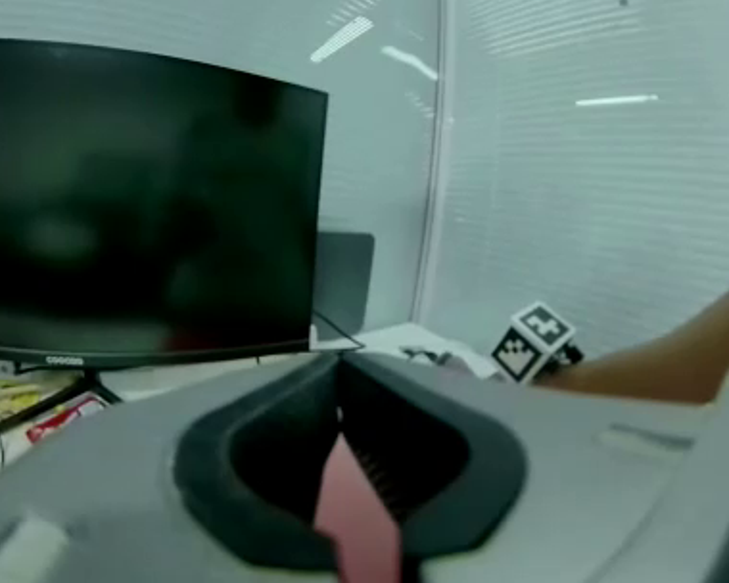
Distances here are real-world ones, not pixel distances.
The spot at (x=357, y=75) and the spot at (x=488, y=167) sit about 0.398 meters from each other.
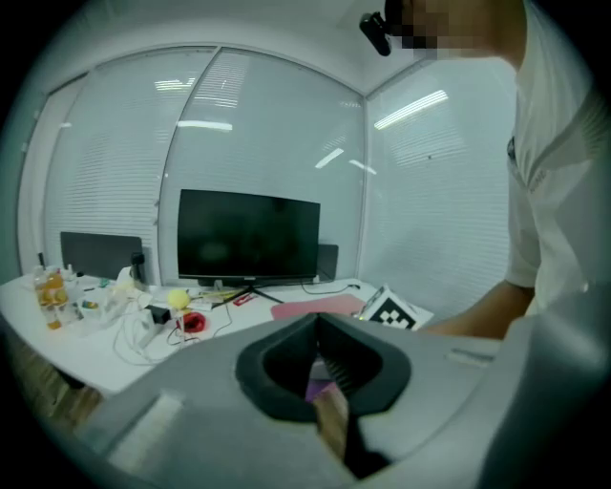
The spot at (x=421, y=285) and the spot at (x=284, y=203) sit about 0.850 meters from each other.
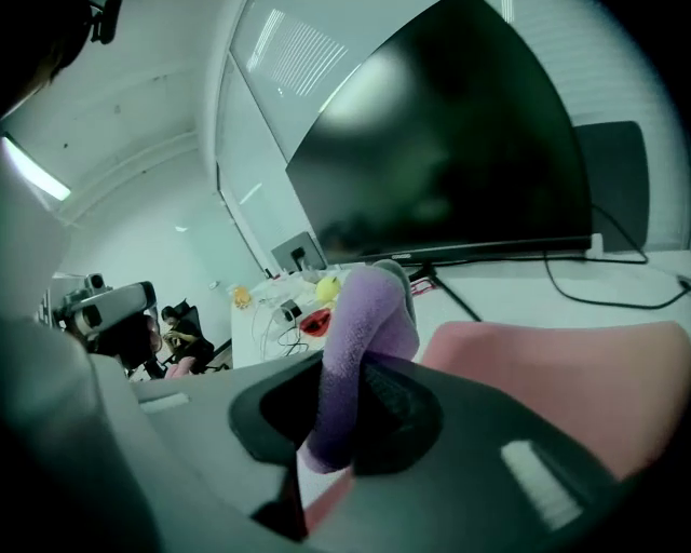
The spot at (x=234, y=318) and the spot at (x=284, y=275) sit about 0.620 meters from each other.
